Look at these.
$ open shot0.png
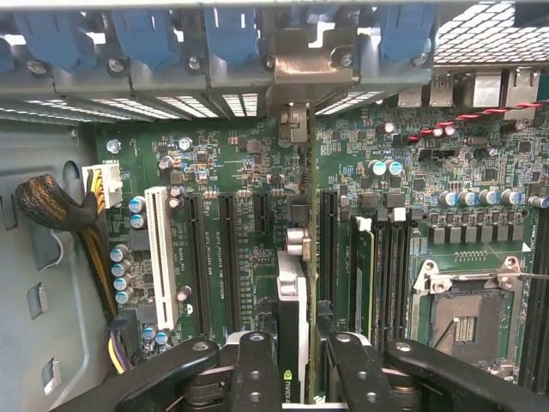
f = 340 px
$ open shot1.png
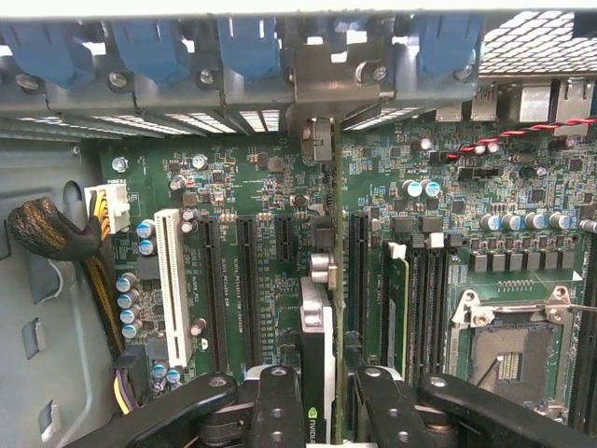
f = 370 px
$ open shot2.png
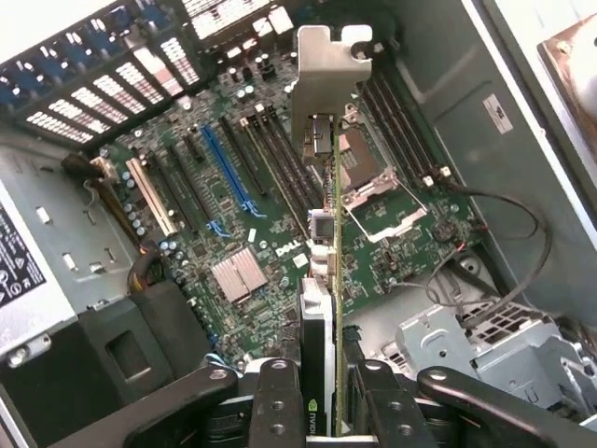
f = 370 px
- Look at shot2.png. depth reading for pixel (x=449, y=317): 30.7 cm
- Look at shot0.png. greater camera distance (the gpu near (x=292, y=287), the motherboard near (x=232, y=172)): The motherboard
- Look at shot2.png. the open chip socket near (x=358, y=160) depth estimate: 38.4 cm
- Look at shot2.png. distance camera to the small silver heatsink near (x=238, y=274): 37.8 cm
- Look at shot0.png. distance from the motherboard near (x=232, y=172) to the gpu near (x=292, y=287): 9.5 cm
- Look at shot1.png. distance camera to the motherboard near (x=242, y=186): 19.9 cm
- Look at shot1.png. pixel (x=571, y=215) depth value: 21.0 cm
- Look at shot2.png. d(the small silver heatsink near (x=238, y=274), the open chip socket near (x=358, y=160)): 17.2 cm
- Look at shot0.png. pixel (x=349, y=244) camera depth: 21.5 cm
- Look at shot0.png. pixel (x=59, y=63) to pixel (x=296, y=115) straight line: 7.8 cm
